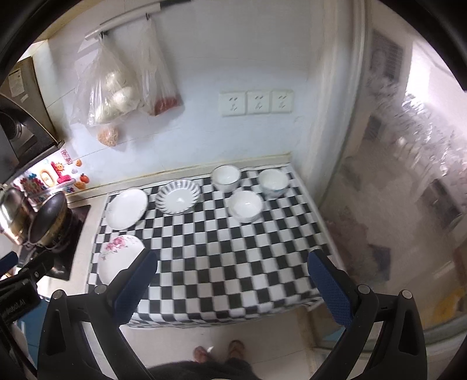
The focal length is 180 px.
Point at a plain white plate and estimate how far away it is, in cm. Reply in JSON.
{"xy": [127, 208], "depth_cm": 66.0}
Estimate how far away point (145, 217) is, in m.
0.621
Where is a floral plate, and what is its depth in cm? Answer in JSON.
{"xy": [117, 259], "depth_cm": 50.9}
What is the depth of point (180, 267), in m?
0.493
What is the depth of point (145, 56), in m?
0.335
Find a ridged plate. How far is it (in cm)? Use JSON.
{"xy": [178, 196], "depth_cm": 67.5}
